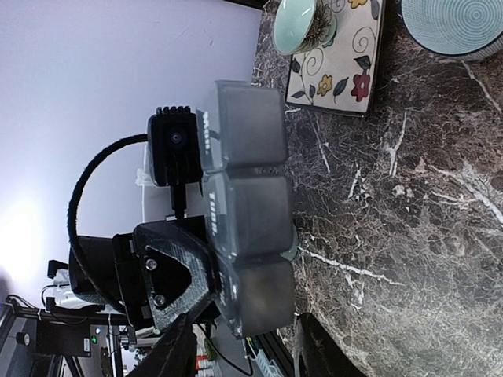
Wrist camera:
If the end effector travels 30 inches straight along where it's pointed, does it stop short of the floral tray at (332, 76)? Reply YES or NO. NO
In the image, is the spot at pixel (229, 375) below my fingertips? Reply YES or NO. YES
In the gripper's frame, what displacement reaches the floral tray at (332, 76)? 123 millimeters to the right, 82 millimeters up, 315 millimeters forward
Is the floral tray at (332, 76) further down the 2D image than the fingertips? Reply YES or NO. NO
